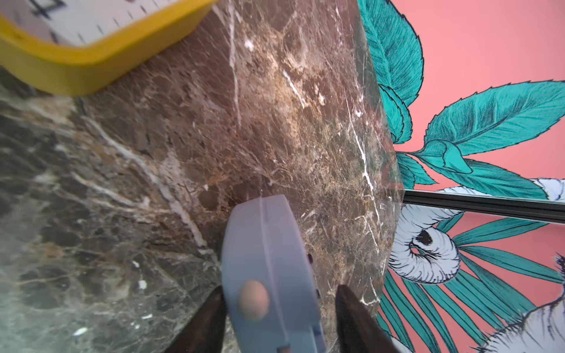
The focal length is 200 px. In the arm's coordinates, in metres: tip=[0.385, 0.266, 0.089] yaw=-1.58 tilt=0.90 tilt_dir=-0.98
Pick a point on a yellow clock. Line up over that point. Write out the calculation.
Yellow clock: pixel (57, 37)
Where the gripper would land: (281, 294)
Offset right in the image ≈ -0.073 m
Offset up in the image ≈ 0.095 m
Image right, in the arm's axes = (cos(yaw), sin(yaw)) = (cos(-1.58), sin(-1.58)) = (-0.009, -1.000)
Image up, in the arm's axes = (-sin(yaw), cos(yaw)) = (1.000, -0.009)
Move = offset right × image right + offset up × image up = -0.073 × (-0.009, -1.000) + 0.095 × (1.000, -0.009) = (0.096, 0.072) m
Target = tip + move = (0.385, 0.266) + (0.096, 0.072) = (0.481, 0.338) m
Length of the move = √(0.096² + 0.072²) = 0.120 m
Lined up already (within 0.02 m)? 0.120 ≥ 0.02, so no
